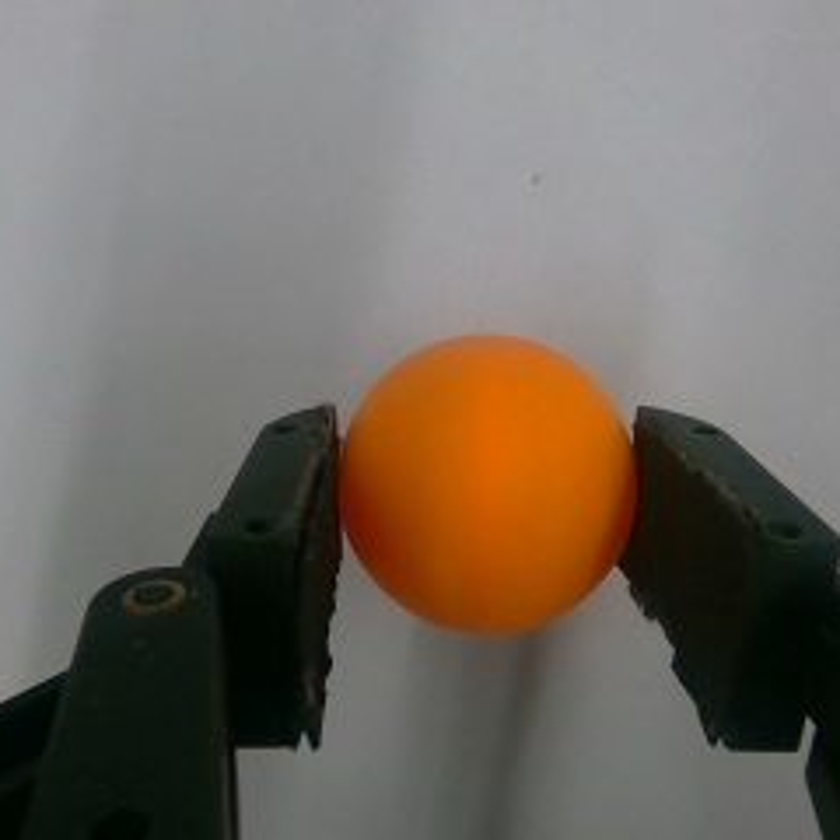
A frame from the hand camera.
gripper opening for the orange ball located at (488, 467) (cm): 4
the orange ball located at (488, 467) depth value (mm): 84
